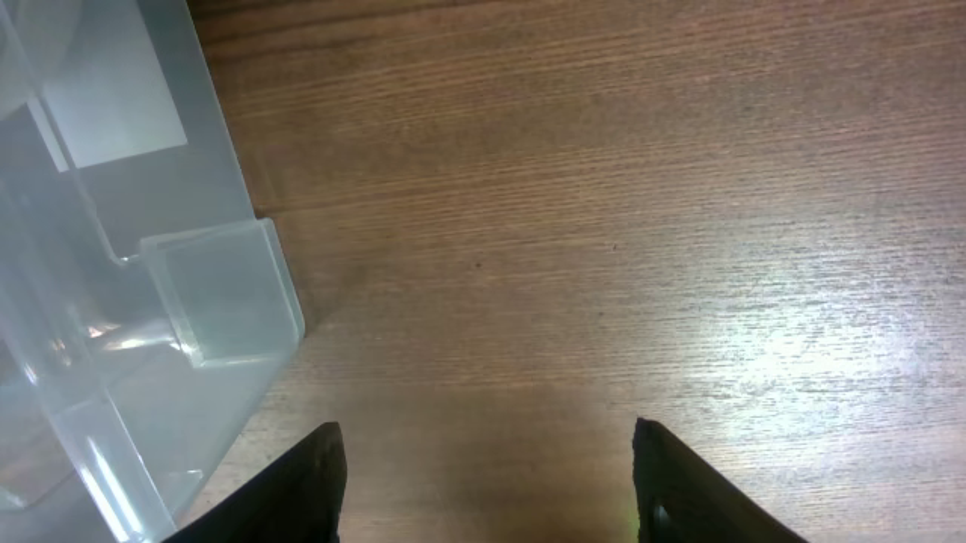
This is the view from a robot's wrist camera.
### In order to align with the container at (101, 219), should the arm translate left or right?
Left

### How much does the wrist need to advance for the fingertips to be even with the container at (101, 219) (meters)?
0.160 m

